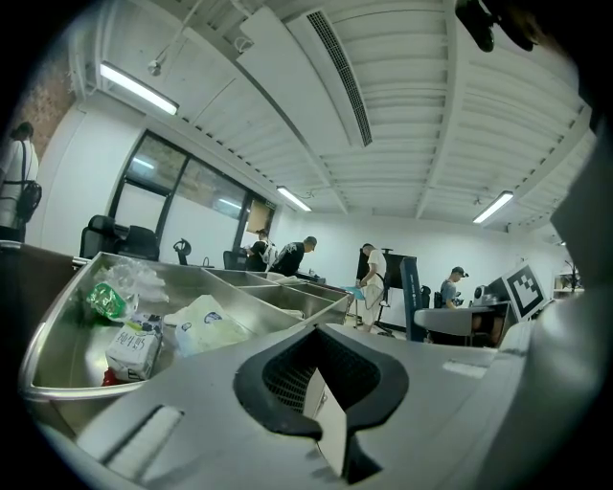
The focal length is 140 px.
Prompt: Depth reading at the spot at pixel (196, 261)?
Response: 8.0 ft.

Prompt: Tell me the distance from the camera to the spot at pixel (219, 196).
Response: 8.8 ft.

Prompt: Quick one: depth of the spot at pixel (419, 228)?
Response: 9.9 ft.

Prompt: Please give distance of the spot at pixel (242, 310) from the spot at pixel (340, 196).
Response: 10.5 ft.

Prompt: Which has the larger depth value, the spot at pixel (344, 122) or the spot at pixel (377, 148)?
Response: The spot at pixel (377, 148).

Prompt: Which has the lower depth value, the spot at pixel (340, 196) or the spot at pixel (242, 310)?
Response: The spot at pixel (242, 310).

